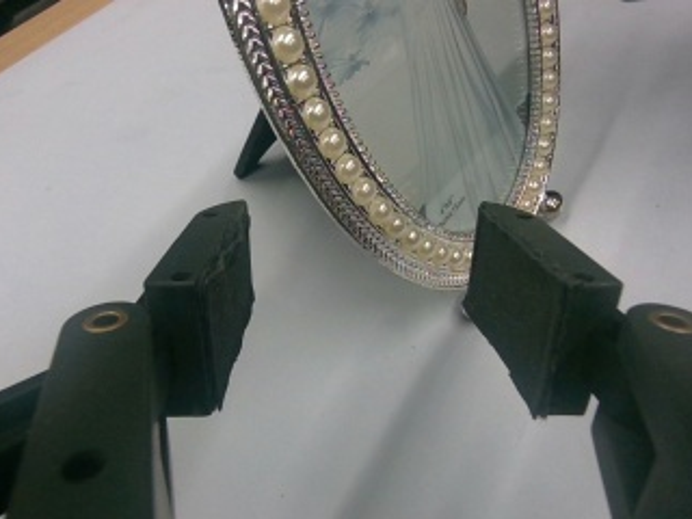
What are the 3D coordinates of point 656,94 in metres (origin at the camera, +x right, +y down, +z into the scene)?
(0.155, -0.083, 0.238)

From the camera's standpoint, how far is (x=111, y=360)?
0.07 metres

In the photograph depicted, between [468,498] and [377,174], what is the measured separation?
99 millimetres

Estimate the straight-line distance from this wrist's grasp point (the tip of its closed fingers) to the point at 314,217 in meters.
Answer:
0.10

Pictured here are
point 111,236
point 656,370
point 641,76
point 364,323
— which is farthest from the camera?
point 641,76

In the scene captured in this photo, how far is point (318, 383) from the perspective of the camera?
164 millimetres

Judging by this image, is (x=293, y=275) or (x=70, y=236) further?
(x=70, y=236)

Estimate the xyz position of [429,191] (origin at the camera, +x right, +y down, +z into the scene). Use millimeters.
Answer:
(25, -21, 144)

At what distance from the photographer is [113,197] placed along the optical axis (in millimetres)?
229

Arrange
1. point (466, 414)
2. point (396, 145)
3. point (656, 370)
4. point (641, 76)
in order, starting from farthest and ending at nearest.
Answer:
point (641, 76) → point (466, 414) → point (396, 145) → point (656, 370)

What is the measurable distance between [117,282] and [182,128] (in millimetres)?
101

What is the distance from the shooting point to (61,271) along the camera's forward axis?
0.20 m

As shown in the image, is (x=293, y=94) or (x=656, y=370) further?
(x=293, y=94)

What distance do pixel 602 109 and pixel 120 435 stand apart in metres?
0.26

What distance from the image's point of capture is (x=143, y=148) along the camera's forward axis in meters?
0.25

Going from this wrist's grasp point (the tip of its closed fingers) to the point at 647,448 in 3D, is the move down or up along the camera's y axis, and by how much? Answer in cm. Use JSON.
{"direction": "down", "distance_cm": 3.1}

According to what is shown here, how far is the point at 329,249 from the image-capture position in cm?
19.9

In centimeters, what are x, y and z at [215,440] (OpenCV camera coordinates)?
(-4.4, 6.1, 15.6)

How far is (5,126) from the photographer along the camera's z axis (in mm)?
276

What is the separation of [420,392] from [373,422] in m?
0.02

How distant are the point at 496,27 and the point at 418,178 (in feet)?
0.20

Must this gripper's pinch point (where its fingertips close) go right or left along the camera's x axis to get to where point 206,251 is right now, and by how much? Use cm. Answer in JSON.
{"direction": "left", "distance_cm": 2.7}

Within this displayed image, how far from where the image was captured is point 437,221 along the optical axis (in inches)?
5.80

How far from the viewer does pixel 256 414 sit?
0.525ft

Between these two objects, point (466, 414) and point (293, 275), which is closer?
point (466, 414)

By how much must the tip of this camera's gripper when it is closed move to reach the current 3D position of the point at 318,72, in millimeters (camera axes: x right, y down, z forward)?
(-8, -40, 4)

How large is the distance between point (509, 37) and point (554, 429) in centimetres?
12.9
